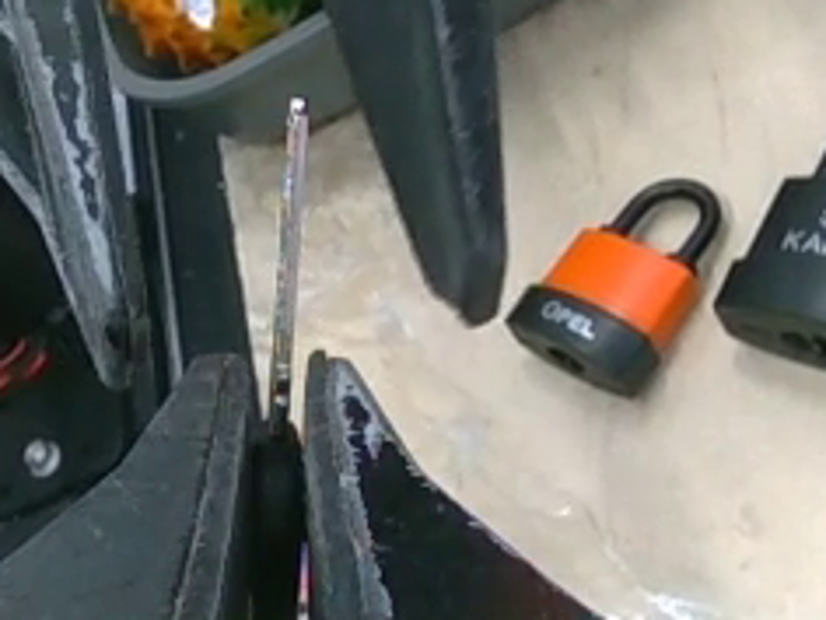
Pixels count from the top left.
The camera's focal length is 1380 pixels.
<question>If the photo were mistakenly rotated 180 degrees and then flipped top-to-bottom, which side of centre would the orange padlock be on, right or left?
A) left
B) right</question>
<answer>A) left</answer>
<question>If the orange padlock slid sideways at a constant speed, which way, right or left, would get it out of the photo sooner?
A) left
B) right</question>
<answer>B) right</answer>
